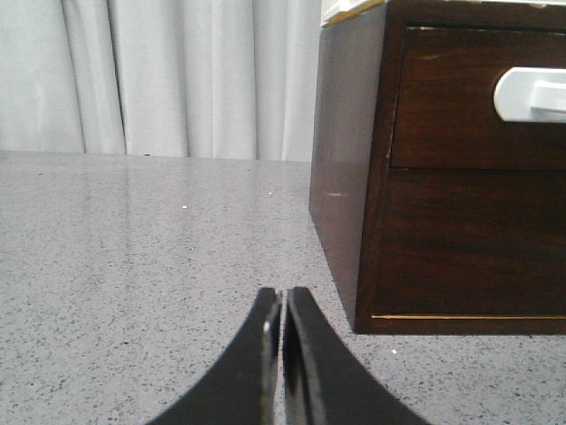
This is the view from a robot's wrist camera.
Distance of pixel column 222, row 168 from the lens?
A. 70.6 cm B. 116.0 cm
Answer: A.
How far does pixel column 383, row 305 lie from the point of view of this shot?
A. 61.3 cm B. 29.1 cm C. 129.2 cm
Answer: B.
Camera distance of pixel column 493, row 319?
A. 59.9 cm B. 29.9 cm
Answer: B.
